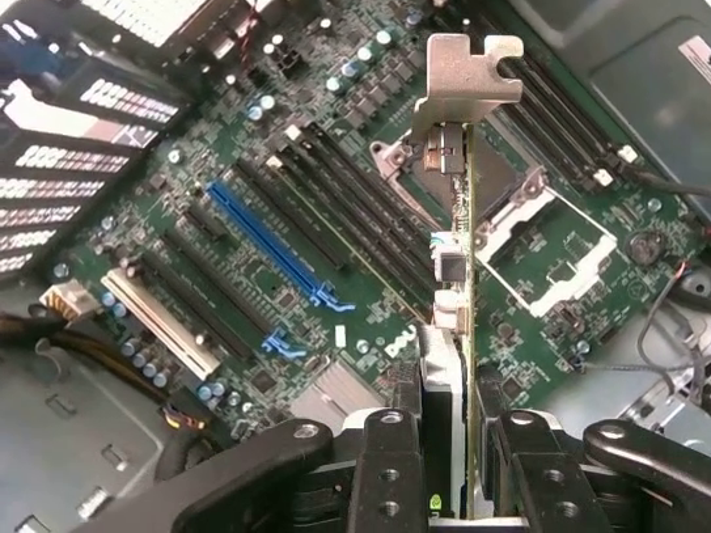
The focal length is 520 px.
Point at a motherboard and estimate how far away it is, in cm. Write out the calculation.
Position in the image: (263, 274)
Edges: (214, 78), (553, 389)
Apparent size = sqrt((553 - 214)^2 + (389 - 78)^2) = 460 px
Physical size ≈ 28.8 cm
Distance from the camera = focal length * physical size / apparent size = 520 * 28.8 / 460 = 32.6 cm
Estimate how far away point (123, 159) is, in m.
0.30
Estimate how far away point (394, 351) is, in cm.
32.6
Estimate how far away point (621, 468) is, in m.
0.09
